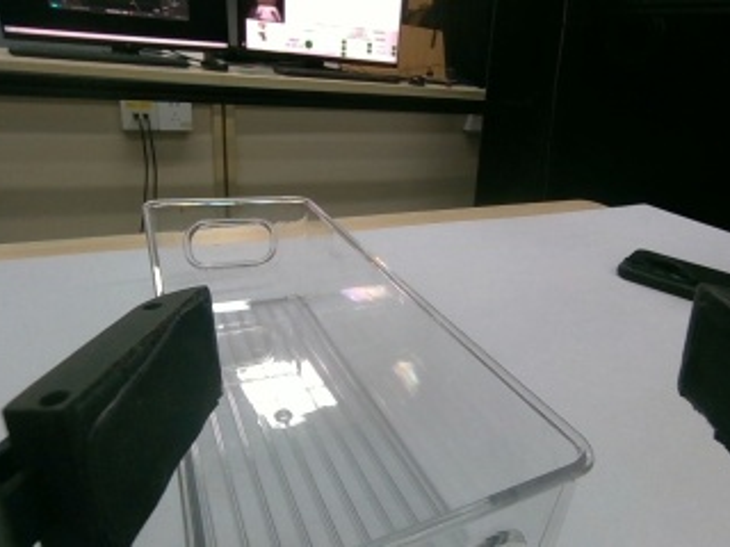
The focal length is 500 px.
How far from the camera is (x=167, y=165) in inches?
56.60

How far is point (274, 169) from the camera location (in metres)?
1.62

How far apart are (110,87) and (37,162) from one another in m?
0.44

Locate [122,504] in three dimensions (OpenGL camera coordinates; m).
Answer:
(-0.031, -0.030, -0.065)

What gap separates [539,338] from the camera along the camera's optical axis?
0.33m

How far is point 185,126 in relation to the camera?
140.5cm

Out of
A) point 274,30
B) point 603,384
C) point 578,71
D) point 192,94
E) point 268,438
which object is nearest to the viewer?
point 268,438

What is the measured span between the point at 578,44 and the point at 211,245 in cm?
146.8

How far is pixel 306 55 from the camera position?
1.81 meters

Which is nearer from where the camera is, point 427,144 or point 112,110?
point 112,110

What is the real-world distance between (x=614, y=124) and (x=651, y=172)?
19.7 cm

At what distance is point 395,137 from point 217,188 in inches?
25.63

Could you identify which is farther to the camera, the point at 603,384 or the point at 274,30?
the point at 274,30

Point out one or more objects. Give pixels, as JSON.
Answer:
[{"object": "clear tray", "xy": [370, 374]}]

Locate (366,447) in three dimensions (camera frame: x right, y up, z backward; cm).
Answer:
(0.1, -8.1, -23.0)

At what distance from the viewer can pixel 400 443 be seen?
0.23 metres

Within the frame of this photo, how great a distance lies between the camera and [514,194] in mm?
1619

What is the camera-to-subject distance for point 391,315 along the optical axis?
22.8cm
